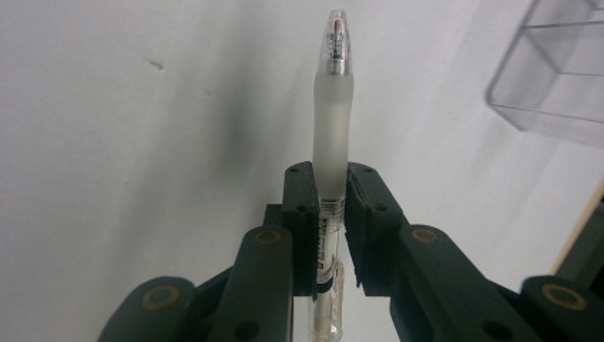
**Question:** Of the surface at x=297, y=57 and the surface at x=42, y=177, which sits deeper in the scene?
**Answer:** The farther one is the surface at x=297, y=57.

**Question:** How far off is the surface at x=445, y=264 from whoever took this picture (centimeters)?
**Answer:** Depth: 6.1 centimeters.

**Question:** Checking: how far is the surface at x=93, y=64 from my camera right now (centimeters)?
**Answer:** About 9.3 centimeters from the camera.

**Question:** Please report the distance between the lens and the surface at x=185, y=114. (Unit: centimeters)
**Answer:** About 10.9 centimeters.

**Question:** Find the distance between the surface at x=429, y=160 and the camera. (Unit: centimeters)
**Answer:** Maybe 17.5 centimeters.

